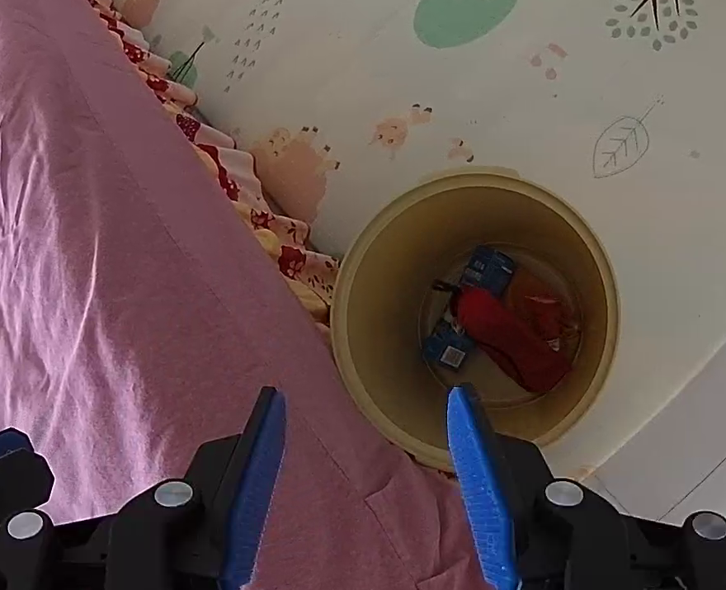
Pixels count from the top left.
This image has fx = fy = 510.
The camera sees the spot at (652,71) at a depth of 0.640 m.
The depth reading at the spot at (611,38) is 0.665 m.
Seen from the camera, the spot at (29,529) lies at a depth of 0.067 m.
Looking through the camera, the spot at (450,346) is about 0.701 m away.
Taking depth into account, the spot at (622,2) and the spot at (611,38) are 0.079 m apart.
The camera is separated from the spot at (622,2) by 0.656 m.
